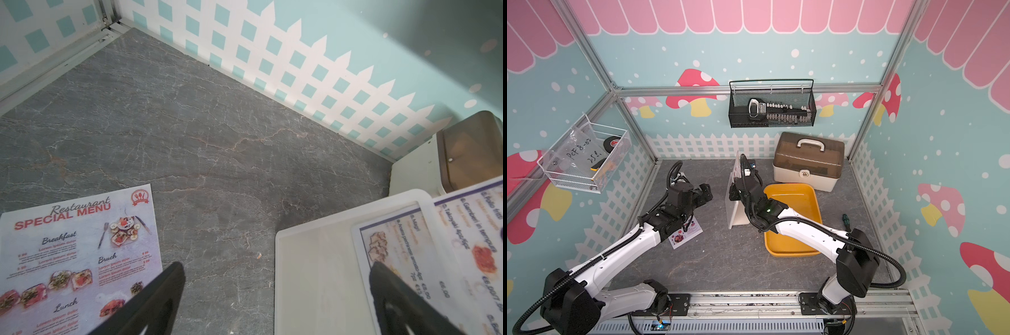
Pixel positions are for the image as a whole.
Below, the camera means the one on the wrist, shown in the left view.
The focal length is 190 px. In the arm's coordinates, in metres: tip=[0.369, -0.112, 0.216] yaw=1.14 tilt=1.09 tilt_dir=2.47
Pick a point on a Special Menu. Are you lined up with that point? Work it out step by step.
Special Menu: pixel (73, 251)
Spot straight below the gripper: (212, 287)
Gap right in the image ≈ -0.160 m
Gap up in the image ≈ 0.033 m
Image right, in the arm's axes = (cos(yaw), sin(yaw)) = (cos(1.14), sin(1.14)) = (0.418, 0.909)
Image up, in the arm's axes = (-sin(yaw), cos(yaw)) = (-0.909, 0.418)
Move = gap right × image right + gap up × image up = -0.160 × (0.418, 0.909) + 0.033 × (-0.909, 0.418) = (-0.097, -0.132) m
Target = tip + move = (0.369, -0.112) + (-0.097, -0.132) = (0.272, -0.244) m
Length of the move = √((-0.097)² + (-0.132)²) = 0.164 m
Lined up (within 0.02 m)? 0.164 ≥ 0.02, so no
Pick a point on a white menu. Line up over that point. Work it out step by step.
White menu: pixel (487, 230)
Spot straight below the gripper: (212, 287)
Gap right in the image ≈ 0.160 m
Gap up in the image ≈ 0.028 m
Image right, in the arm's axes = (cos(yaw), sin(yaw)) = (cos(1.14), sin(1.14)) = (0.418, 0.909)
Image up, in the arm's axes = (-sin(yaw), cos(yaw)) = (-0.909, 0.418)
Move = gap right × image right + gap up × image up = 0.160 × (0.418, 0.909) + 0.028 × (-0.909, 0.418) = (0.041, 0.157) m
Target = tip + move = (0.369, -0.112) + (0.041, 0.157) = (0.410, 0.045) m
Length of the move = √(0.041² + 0.157²) = 0.162 m
Lined up before the move (within 0.02 m)? 0.162 ≥ 0.02, so no
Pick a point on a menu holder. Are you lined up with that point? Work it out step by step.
Menu holder: pixel (313, 280)
Spot straight below the gripper: (212, 287)
Gap right in the image ≈ 0.108 m
Gap up in the image ≈ 0.005 m
Image right, in the arm's axes = (cos(yaw), sin(yaw)) = (cos(1.14), sin(1.14)) = (0.418, 0.909)
Image up, in the arm's axes = (-sin(yaw), cos(yaw)) = (-0.909, 0.418)
Move = gap right × image right + gap up × image up = 0.108 × (0.418, 0.909) + 0.005 × (-0.909, 0.418) = (0.041, 0.100) m
Target = tip + move = (0.369, -0.112) + (0.041, 0.100) = (0.410, -0.012) m
Length of the move = √(0.041² + 0.100²) = 0.108 m
Lined up (within 0.02 m)? 0.108 ≥ 0.02, so no
